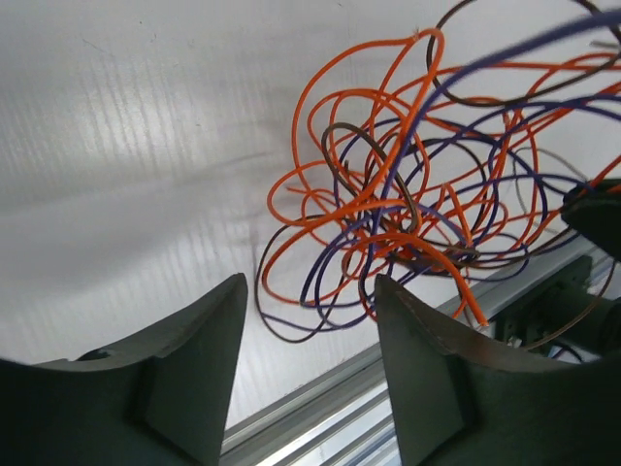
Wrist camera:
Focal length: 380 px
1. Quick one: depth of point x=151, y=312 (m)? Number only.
0.185
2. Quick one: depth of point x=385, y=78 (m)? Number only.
0.218
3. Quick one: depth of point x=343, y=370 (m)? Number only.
0.280
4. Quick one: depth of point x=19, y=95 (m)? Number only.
0.139
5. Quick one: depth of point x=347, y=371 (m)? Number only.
0.284
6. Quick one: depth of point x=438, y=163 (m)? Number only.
0.267
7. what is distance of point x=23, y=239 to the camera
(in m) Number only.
0.150
